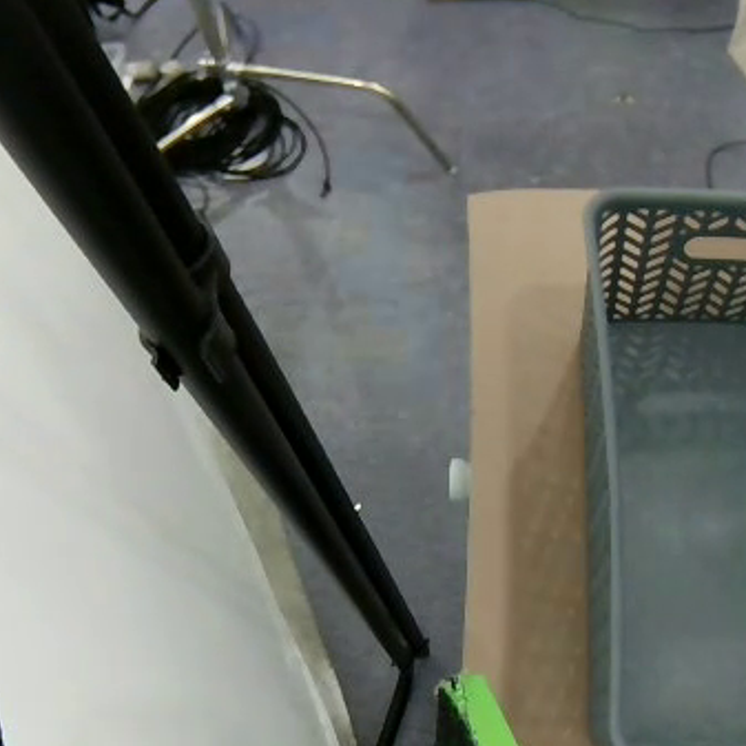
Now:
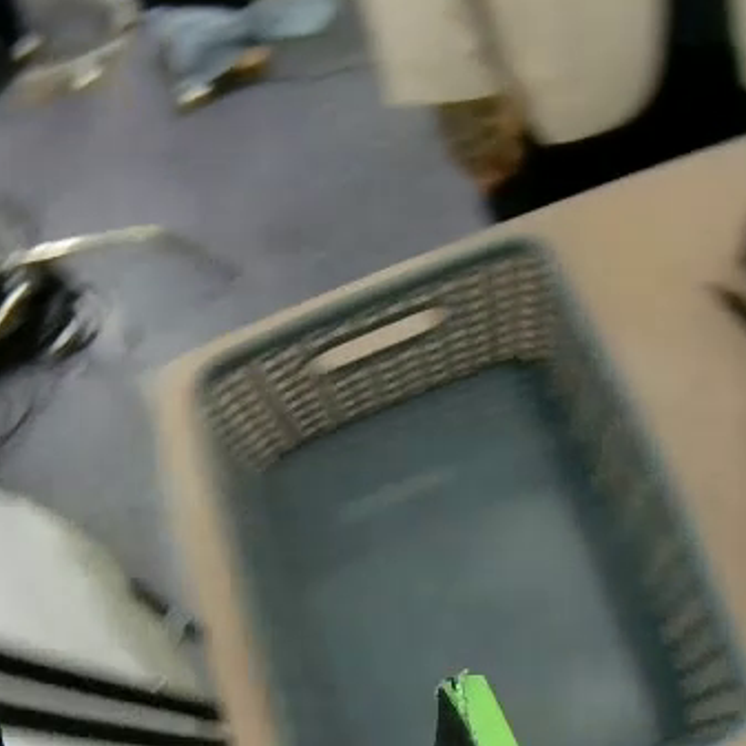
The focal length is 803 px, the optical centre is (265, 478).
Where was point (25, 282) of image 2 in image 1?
[235, 94]
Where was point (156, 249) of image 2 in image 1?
[378, 110]
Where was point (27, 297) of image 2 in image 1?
[234, 108]
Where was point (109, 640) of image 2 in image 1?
[206, 465]
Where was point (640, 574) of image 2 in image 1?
out of view
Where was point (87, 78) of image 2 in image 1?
out of view
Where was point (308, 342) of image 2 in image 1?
[701, 223]
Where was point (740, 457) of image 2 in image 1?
out of view
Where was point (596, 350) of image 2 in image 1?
out of view
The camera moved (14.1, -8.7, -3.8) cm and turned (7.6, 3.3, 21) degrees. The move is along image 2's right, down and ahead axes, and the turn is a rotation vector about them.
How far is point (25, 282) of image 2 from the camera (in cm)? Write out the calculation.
In image 1: (235, 94)
Lens distortion: too large to triangulate
Estimated depth ≈ 187.3 cm
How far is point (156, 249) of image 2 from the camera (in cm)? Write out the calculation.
In image 1: (378, 110)
Lens distortion: too large to triangulate
Estimated depth ≈ 190.7 cm
